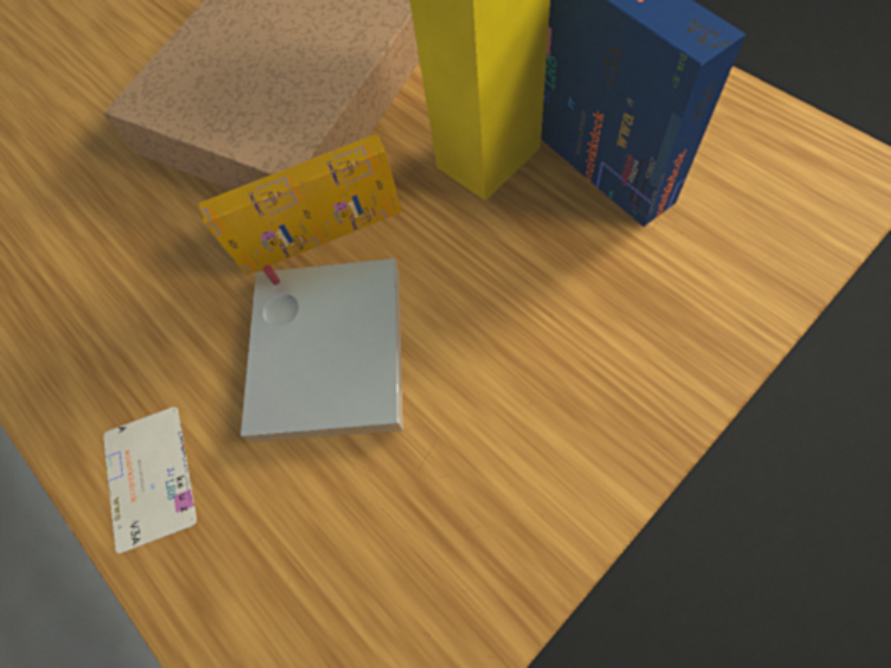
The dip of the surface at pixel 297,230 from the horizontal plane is 90°.
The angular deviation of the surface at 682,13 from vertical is 90°.
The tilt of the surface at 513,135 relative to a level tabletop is 90°.
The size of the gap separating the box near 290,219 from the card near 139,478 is 11.2 cm.
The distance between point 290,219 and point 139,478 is 20.5 cm.
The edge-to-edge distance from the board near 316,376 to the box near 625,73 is 16.2 cm.
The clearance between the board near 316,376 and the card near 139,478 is 4.5 cm.
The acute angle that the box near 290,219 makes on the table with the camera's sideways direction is 23°.
